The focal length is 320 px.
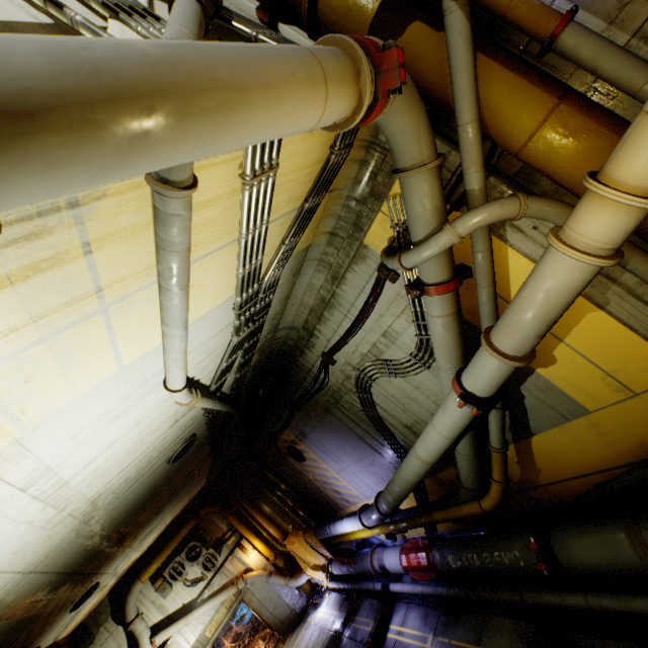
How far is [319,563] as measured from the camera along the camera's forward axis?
13.7 m

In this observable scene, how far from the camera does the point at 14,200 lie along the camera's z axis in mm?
1145

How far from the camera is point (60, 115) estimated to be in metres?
1.10

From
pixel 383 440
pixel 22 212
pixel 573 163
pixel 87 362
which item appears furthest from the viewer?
pixel 383 440

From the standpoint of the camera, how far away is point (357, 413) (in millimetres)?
8500

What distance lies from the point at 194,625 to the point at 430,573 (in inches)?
448

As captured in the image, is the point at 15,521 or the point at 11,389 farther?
the point at 15,521

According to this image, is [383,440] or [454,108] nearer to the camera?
[454,108]

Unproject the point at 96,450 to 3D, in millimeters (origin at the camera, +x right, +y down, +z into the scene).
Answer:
(-2908, 1612, 4145)

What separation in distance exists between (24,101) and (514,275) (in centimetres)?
504

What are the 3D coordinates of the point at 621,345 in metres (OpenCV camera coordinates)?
(3.93, 0.29, 4.29)

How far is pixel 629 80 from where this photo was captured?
10.1 feet

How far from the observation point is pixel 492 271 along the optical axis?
14.3 feet

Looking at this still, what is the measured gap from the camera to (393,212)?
194 inches

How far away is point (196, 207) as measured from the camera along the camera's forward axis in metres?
2.74

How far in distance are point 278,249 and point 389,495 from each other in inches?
242

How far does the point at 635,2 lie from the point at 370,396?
686 centimetres

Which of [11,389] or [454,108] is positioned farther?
[454,108]

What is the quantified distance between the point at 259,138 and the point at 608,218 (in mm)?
2886

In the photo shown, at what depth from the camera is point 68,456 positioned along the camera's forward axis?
145 inches

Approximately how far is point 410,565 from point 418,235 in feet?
29.5

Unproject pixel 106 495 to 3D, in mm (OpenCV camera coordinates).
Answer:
(-3734, 2951, 5570)

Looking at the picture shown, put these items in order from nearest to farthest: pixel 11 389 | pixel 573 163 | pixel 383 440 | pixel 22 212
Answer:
pixel 22 212
pixel 11 389
pixel 573 163
pixel 383 440
